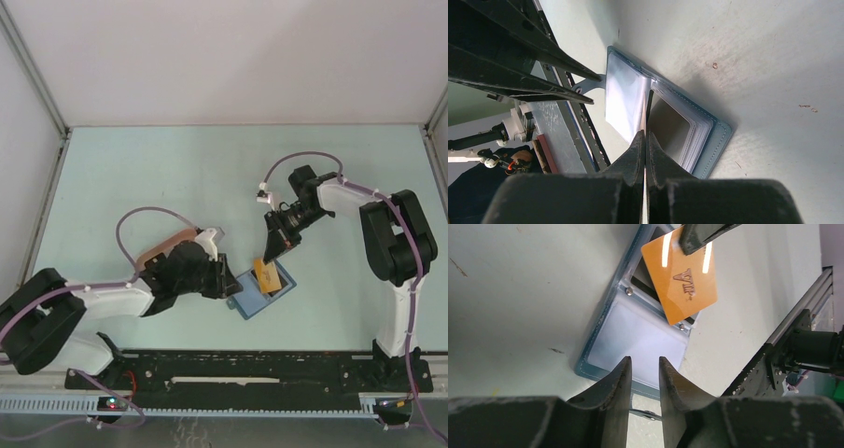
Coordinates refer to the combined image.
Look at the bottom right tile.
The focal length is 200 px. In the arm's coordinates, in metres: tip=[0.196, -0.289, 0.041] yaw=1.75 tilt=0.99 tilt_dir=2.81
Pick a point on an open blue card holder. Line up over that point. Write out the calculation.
Open blue card holder: pixel (634, 336)
Where the gripper would land: (622, 355)
Offset right in the picture ≈ 0.007 m
Offset up in the picture ≈ 0.016 m
Picture right, in the arm's axes = (cos(yaw), sin(yaw)) = (cos(1.75), sin(1.75)) = (-0.178, 0.984)
Picture up, in the arm's axes = (-sin(yaw), cos(yaw)) = (-0.984, -0.178)
Move = offset right * picture right + offset up * picture up = 0.007 * (-0.178, 0.984) + 0.016 * (-0.984, -0.178) = (-0.017, 0.004) m
New position = tip + move = (0.196, -0.289) + (-0.017, 0.004) = (0.179, -0.285) m
Distance to move = sqrt((-0.017)^2 + 0.004^2) = 0.017 m
Lined up before the move (within 0.02 m)? 0.017 < 0.02, so yes
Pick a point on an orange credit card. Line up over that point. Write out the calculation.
Orange credit card: pixel (681, 280)
Where the gripper would land: (622, 355)
Offset right in the picture ≈ 0.038 m
Offset up in the picture ≈ 0.063 m
Picture right, in the arm's axes = (cos(yaw), sin(yaw)) = (cos(1.75), sin(1.75)) = (-0.178, 0.984)
Picture up, in the arm's axes = (-sin(yaw), cos(yaw)) = (-0.984, -0.178)
Move = offset right * picture right + offset up * picture up = 0.038 * (-0.178, 0.984) + 0.063 * (-0.984, -0.178) = (-0.069, 0.026) m
New position = tip + move = (0.196, -0.289) + (-0.069, 0.026) = (0.127, -0.263) m
Distance to move = sqrt((-0.069)^2 + 0.026^2) = 0.074 m
Lined up before the move (within 0.02 m)? 0.074 >= 0.02, so no
